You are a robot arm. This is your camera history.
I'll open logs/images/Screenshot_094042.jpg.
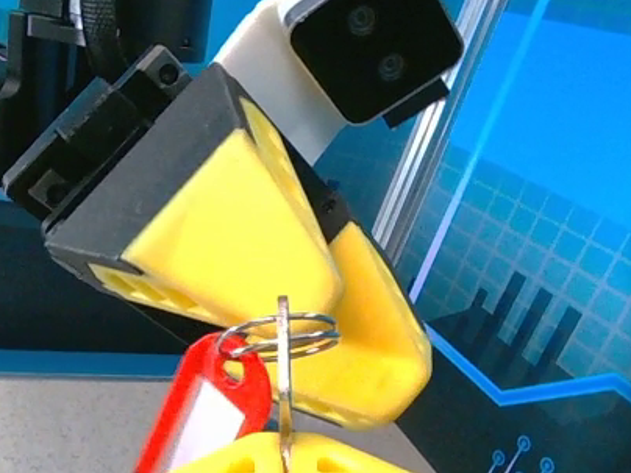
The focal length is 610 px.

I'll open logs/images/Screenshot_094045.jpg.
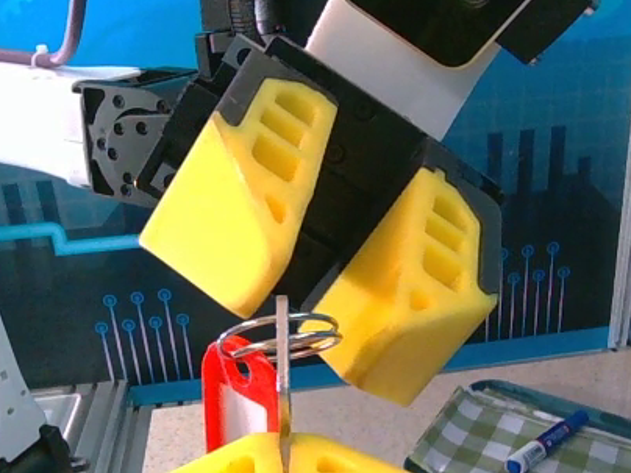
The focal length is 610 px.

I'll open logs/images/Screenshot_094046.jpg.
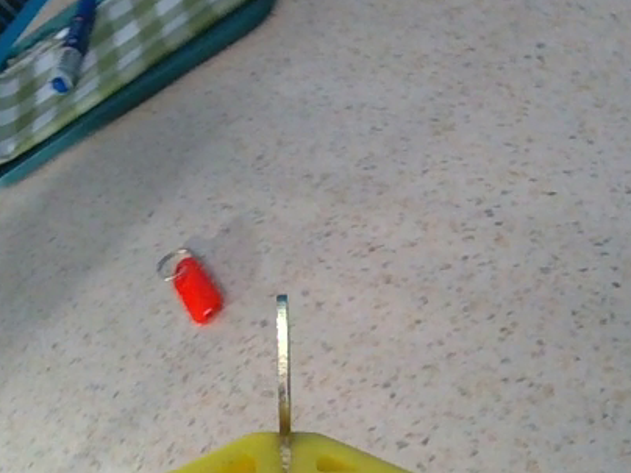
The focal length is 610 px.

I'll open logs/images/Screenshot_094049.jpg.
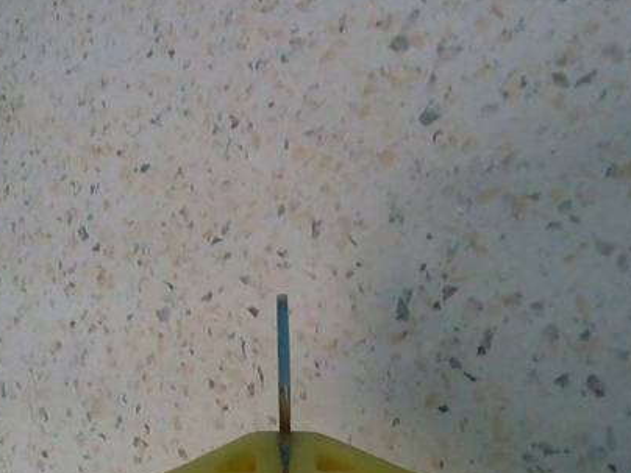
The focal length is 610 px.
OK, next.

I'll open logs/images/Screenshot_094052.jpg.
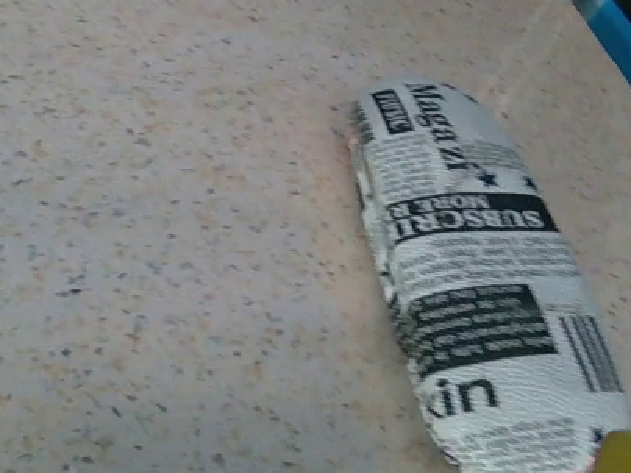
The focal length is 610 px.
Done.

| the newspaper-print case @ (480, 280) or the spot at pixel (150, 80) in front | The newspaper-print case @ (480, 280). |
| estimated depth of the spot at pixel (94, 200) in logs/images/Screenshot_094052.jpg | 0.201 meters. |
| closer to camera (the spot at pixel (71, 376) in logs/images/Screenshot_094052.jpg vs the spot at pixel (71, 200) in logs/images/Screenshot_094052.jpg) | The spot at pixel (71, 376) in logs/images/Screenshot_094052.jpg. |
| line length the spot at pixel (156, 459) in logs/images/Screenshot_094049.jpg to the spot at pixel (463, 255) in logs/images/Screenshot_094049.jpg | 0.086 meters. |
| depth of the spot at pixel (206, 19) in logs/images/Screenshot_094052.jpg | 0.285 meters. |
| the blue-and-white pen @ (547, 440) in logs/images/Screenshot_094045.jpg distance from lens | 0.651 meters. |
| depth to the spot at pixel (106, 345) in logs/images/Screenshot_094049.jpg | 0.156 meters. |
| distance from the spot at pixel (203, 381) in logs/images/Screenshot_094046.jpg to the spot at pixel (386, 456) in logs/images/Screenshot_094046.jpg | 0.107 meters. |
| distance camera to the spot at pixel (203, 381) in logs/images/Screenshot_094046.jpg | 0.313 meters. |
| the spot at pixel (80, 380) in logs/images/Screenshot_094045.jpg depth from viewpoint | 0.837 meters. |
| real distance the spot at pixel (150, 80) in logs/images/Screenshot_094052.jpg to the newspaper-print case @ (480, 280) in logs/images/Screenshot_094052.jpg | 0.152 meters. |
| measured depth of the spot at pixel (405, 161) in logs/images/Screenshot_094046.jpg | 0.331 meters. |
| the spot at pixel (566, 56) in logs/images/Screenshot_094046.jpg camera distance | 0.320 meters. |
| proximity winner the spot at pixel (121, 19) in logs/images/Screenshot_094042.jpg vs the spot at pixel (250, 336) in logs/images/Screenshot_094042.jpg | The spot at pixel (250, 336) in logs/images/Screenshot_094042.jpg. |
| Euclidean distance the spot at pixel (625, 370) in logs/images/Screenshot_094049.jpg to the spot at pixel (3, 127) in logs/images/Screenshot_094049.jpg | 0.193 meters. |
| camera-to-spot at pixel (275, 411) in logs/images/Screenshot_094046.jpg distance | 0.286 meters. |
